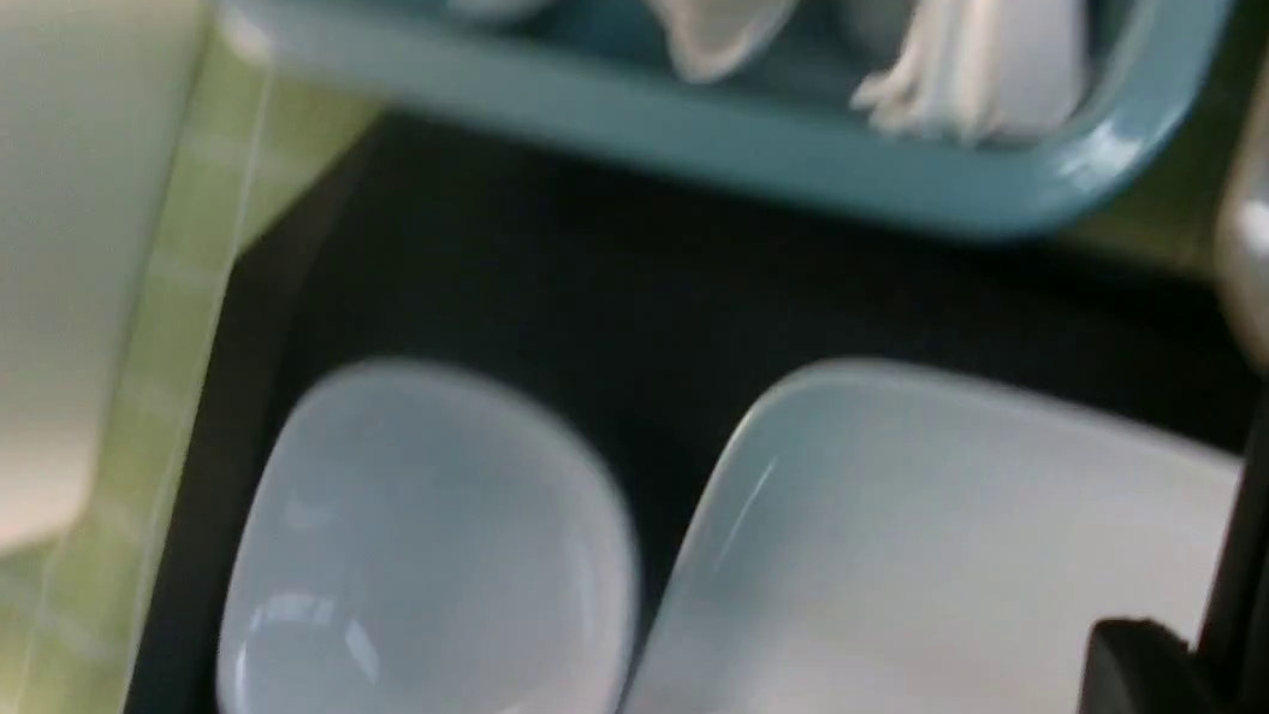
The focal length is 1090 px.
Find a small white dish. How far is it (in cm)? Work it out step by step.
Location: (424, 641)
Endpoints: (238, 560), (626, 661)
Apparent size = √((626 − 238)² + (661 − 560)²) = 401 px
Physical size ≈ 12.1 cm
Depth = focal length × physical size / apparent size = 1090 × 12.1 / 401 = 32.9 cm
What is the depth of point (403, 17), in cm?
22.2
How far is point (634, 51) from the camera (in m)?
0.252
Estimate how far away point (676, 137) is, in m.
0.208
